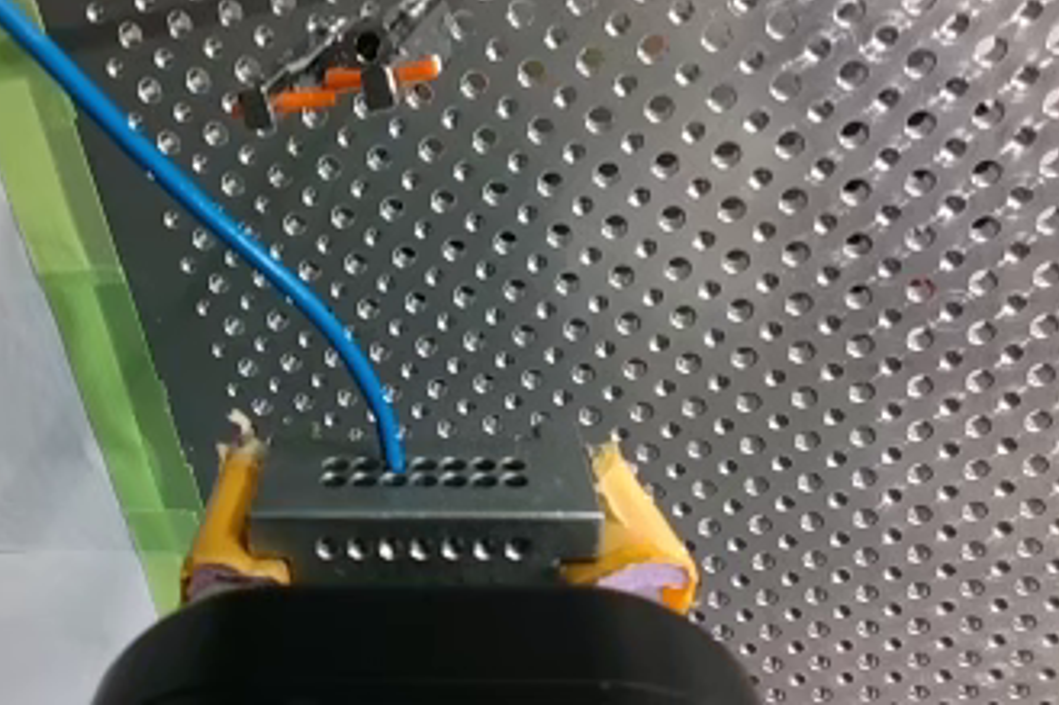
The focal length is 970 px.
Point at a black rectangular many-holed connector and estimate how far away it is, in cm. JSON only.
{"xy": [487, 516], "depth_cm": 11.2}
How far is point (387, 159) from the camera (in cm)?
36.0
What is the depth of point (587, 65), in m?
0.330
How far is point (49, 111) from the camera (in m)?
0.375
